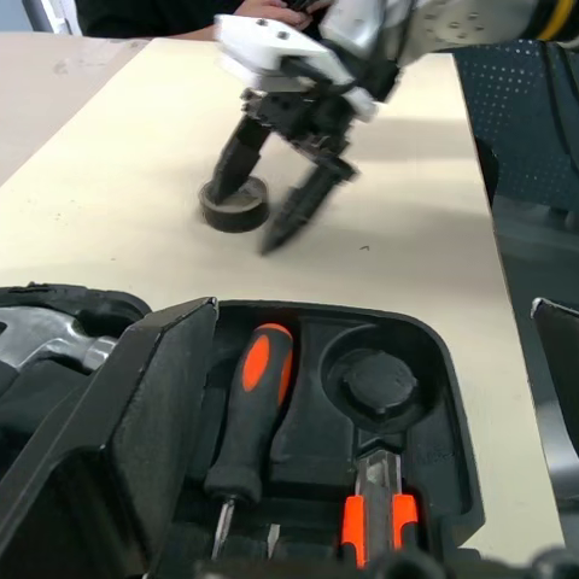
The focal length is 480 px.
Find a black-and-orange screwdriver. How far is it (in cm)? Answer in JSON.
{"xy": [262, 374], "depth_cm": 22.3}
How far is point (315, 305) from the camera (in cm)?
25.2
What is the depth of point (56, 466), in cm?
5.6
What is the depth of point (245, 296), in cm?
29.3
